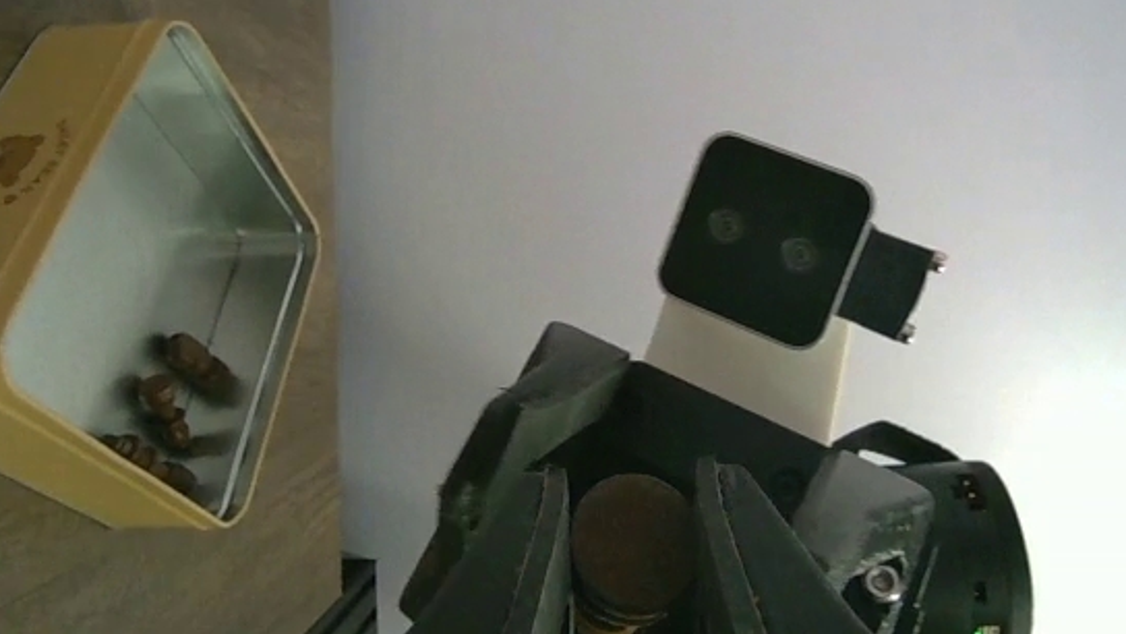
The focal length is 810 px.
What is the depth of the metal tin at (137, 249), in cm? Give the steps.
Actual size ≈ 22.9 cm
Edges: (137, 25), (137, 525)
Size in pixels = 525 - 25 = 500 px
Distance = focal length · actual size / size in pixels = 810 · 22.9 / 500 = 37.1 cm
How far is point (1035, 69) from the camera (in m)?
0.674
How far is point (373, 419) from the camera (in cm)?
70.4
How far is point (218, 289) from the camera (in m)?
0.481
